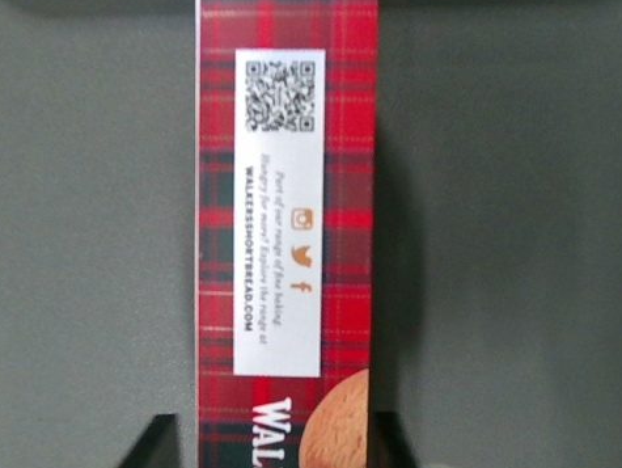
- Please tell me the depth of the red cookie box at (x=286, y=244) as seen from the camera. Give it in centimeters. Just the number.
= 11.2
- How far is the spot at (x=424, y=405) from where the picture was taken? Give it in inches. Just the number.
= 7.6
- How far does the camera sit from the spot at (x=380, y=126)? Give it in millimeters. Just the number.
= 193
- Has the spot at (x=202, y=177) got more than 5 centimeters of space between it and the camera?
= yes
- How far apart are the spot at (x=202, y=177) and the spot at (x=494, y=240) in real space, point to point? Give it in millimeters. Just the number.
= 123
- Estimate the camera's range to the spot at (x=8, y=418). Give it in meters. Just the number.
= 0.199
